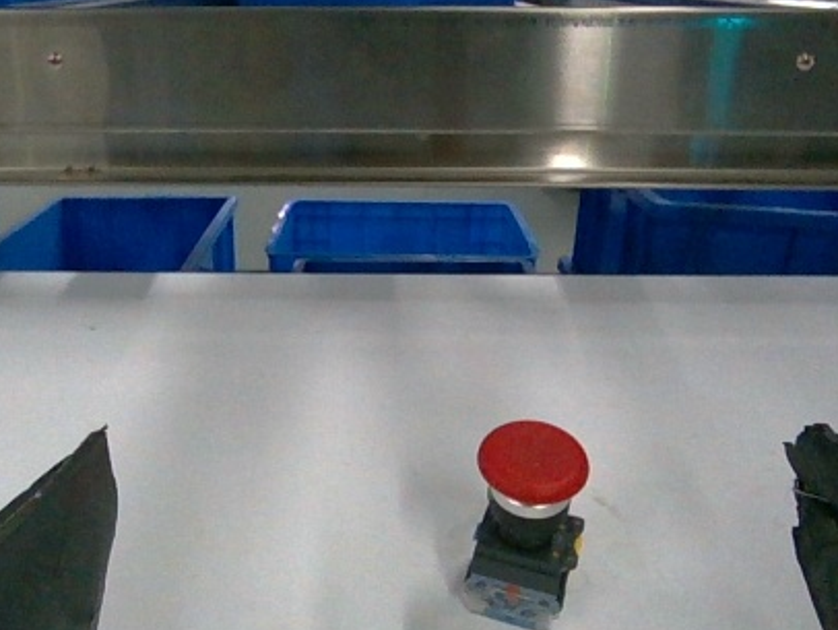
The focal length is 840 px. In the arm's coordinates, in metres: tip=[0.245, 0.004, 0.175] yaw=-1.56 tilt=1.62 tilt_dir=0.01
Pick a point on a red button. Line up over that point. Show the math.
Red button: at (527, 525)
Going straight down, the gripper lands: below the picture
Gap right in the picture ≈ 0.047 m
Gap up in the picture ≈ 0.140 m
Picture right, in the arm's axes = (cos(yaw), sin(yaw)) = (cos(-1.56), sin(-1.56)) = (0.011, -1.000)
Picture up, in the arm's axes = (-sin(yaw), cos(yaw)) = (1.000, 0.011)
Move = gap right × picture right + gap up × picture up = 0.047 × (0.011, -1.000) + 0.140 × (1.000, 0.011) = (0.141, -0.045) m
New position = tip + move = (0.245, 0.004) + (0.141, -0.045) = (0.386, -0.041) m
Length of the move = √(0.141² + (-0.045)²) = 0.148 m
Lined up before the move (within 0.02 m)? 0.148 ≥ 0.02, so no
